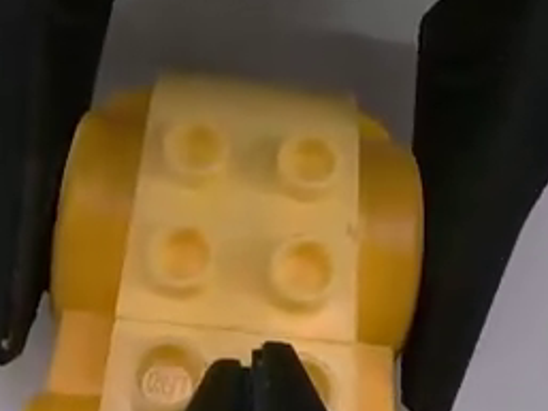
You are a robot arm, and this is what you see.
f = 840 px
What is the Euclidean distance between pixel x=536, y=54 and pixel x=470, y=271?
a. 0.6 inches b. 1.3 inches c. 6.0 inches d. 2.8 inches
Answer: b
What is the Euclidean distance between pixel x=284, y=137 and pixel x=252, y=130? In inches, please.
Answer: 0.2 inches
What is the Euclidean distance between pixel x=333, y=47 and pixel x=344, y=409?
a. 15.6 inches b. 1.7 inches c. 3.5 inches d. 7.4 inches
Answer: c
